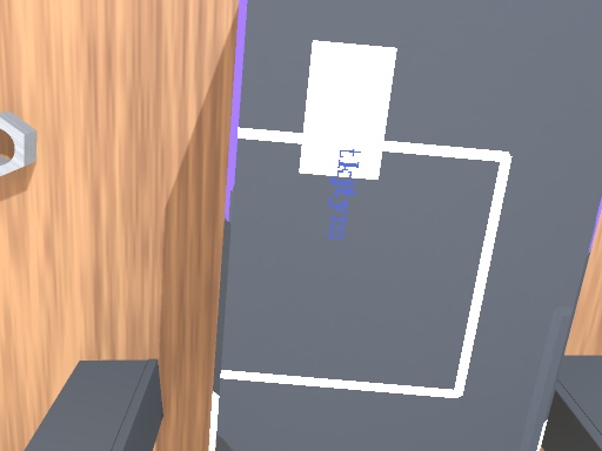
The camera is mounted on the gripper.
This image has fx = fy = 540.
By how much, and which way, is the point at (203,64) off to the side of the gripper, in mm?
left: 25mm

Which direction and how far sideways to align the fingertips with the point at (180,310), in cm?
left: 3.1cm

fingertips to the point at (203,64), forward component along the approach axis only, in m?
0.008m

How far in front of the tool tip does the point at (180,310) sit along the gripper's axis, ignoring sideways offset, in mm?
6mm

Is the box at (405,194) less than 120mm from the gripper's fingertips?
yep

